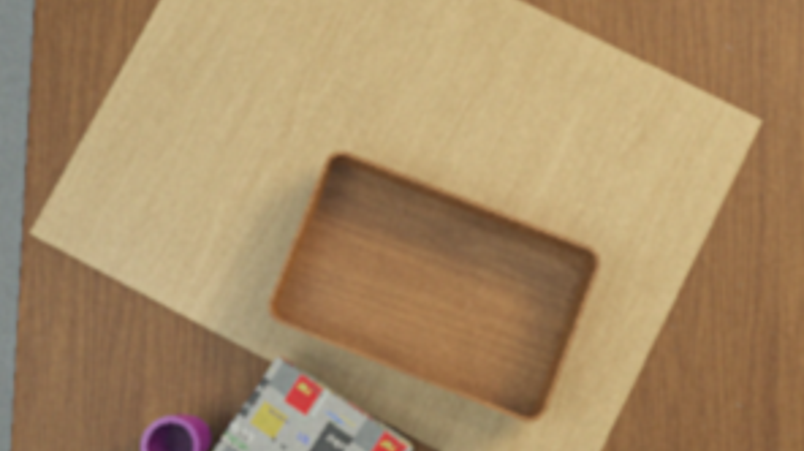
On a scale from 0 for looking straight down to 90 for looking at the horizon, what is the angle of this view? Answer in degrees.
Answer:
7
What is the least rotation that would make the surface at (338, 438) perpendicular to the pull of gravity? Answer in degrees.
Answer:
0
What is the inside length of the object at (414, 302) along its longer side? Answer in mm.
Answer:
198
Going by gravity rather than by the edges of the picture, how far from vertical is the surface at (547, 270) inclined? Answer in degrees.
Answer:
90
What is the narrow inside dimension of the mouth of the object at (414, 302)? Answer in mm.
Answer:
123
